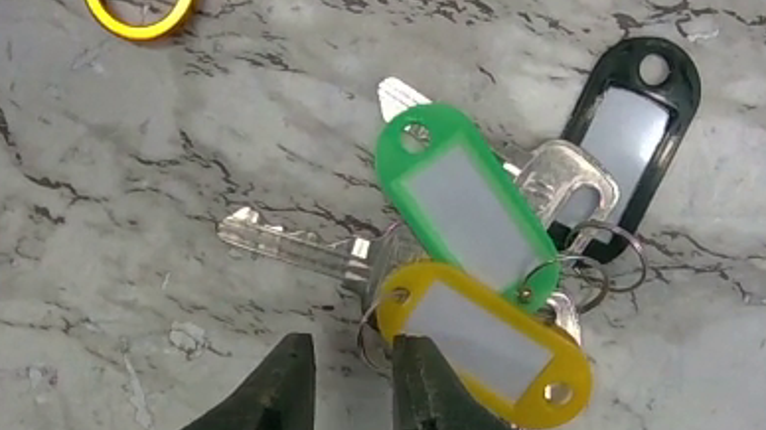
Work out the camera-relative left/right, up/down and forward/back move that takes the green tag located at (439, 172) to the spot where the yellow tag located at (518, 367) is.
(1) 1.7 centimetres right; 4.0 centimetres down; 0.6 centimetres forward
(2) 1.7 centimetres right; 4.0 centimetres up; 0.6 centimetres forward

1

Is the green tag located at (439, 172) too wide for a 5 centimetres grip?
(1) No
(2) Yes

1

